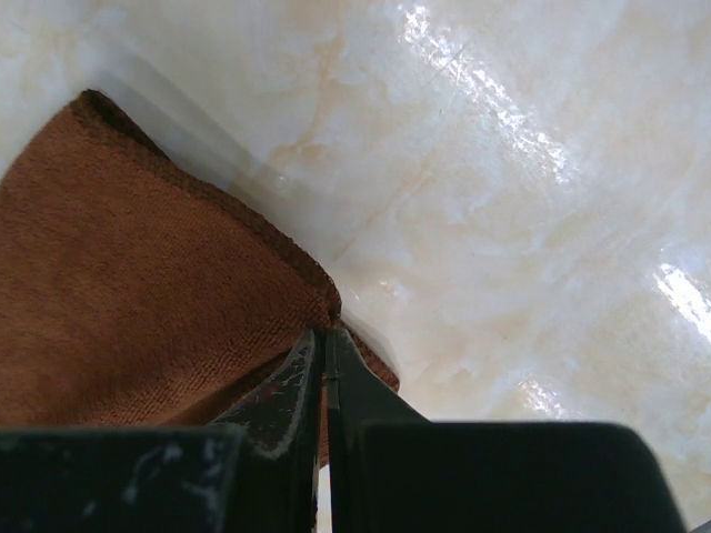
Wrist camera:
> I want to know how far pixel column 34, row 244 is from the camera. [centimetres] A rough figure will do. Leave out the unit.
17
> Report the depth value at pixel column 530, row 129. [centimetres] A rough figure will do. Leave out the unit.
16
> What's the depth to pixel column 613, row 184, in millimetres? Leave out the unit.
164
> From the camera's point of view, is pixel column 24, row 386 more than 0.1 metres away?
Yes
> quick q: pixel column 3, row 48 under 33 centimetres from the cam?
Yes
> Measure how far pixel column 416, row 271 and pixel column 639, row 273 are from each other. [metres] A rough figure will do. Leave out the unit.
0.08
